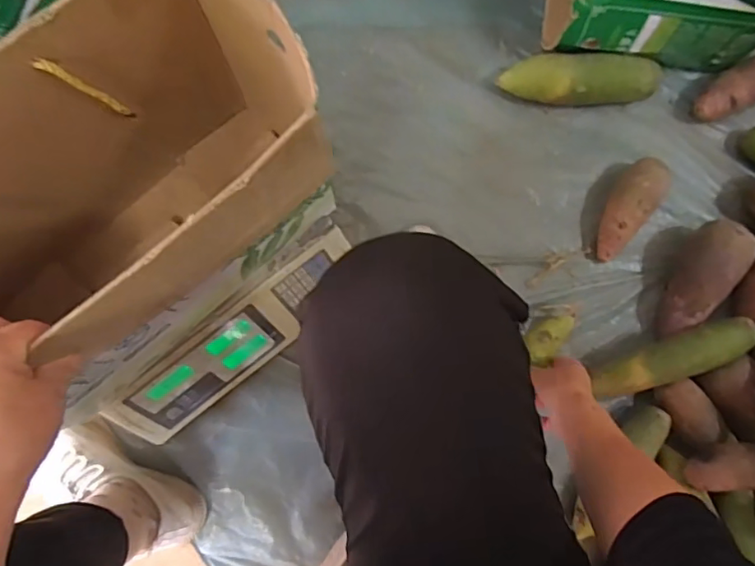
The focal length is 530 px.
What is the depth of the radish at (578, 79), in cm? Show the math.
Edge pixels: (497, 78), (661, 82)
Physical span ≈ 20.9 cm
Span in pixels = √((661 - 497)² + (82 - 78)²) = 164 px
Distance from the camera = focal length × physical span / span in pixels = 530 × 20.9 / 164 = 67.5 cm
